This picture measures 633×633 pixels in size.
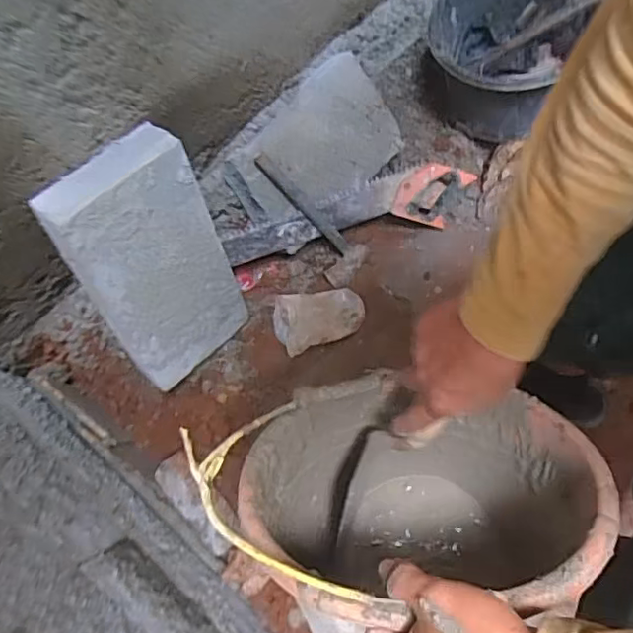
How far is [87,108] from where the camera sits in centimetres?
71.5

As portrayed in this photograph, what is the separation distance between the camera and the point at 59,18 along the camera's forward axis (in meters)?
0.592

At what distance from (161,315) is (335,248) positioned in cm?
34.7

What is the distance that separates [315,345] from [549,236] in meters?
0.699

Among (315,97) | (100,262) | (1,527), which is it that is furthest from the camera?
(315,97)

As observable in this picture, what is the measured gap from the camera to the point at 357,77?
1.076 metres

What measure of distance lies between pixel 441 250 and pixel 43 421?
756 millimetres

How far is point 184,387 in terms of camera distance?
1009 mm

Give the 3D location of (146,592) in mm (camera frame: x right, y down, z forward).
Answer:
(-199, 322, 687)

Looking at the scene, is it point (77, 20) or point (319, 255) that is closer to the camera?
point (77, 20)

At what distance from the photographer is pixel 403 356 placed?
1081 millimetres

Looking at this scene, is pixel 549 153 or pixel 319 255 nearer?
pixel 549 153

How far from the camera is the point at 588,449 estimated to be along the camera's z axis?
18.96 inches

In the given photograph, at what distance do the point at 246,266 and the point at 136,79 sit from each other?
401 millimetres

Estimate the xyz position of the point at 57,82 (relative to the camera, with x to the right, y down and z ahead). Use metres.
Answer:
(-0.286, -0.259, 0.650)

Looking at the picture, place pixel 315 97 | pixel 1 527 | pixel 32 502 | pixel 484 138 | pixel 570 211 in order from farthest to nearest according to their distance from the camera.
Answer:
pixel 484 138
pixel 315 97
pixel 32 502
pixel 1 527
pixel 570 211

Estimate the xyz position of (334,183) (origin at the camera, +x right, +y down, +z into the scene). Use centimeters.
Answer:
(3.2, -23.4, 103.6)

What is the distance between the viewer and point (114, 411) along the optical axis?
3.674 feet

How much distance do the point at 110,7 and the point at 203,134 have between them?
33.9 centimetres

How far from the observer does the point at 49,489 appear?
714 millimetres

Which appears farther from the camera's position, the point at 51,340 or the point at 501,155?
the point at 501,155

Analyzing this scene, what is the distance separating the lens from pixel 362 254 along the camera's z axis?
1063 mm

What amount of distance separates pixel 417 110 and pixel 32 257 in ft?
2.432
